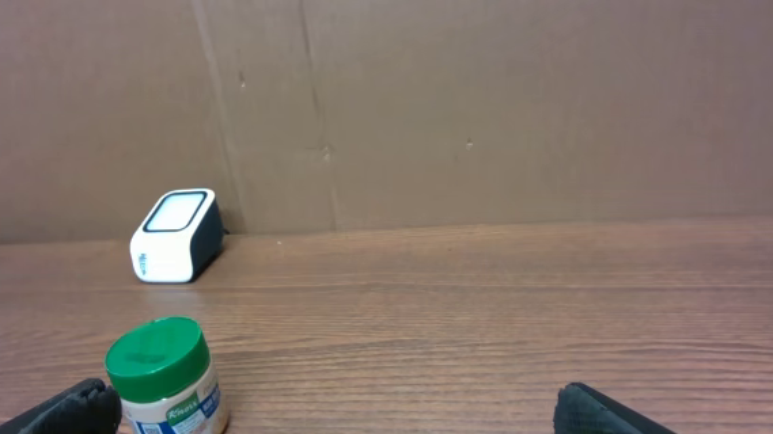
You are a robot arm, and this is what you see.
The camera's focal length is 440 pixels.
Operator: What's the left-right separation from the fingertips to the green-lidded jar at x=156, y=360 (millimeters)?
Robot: About 126mm left, I think.
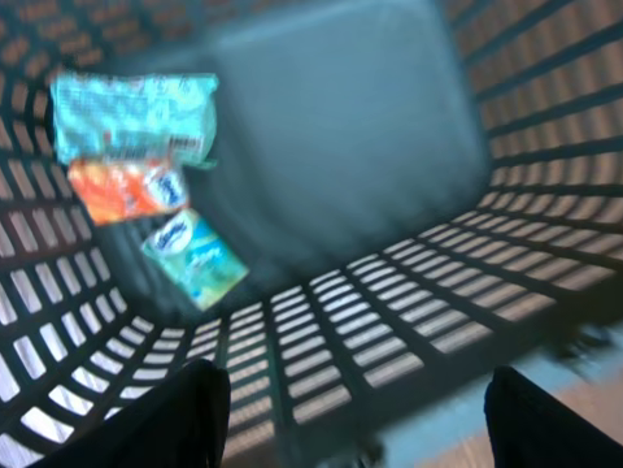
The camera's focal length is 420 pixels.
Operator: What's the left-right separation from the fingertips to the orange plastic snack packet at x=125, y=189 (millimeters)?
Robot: About 171mm left, I think.
